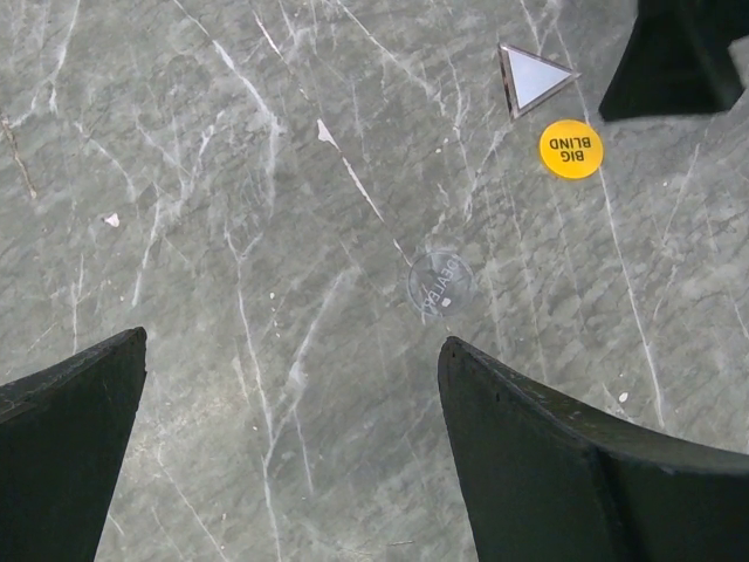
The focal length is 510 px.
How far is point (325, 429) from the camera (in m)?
0.356
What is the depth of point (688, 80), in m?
0.262
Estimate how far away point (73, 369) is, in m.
0.109
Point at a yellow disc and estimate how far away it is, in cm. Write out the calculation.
Position in the image: (572, 151)
Endpoints: (540, 149), (603, 149)
Span in pixels = 603 − 540 = 63 px
True span ≈ 5.0 cm
Distance = focal length × true span / span in pixels = 510 × 5.0 / 63 = 40.5 cm
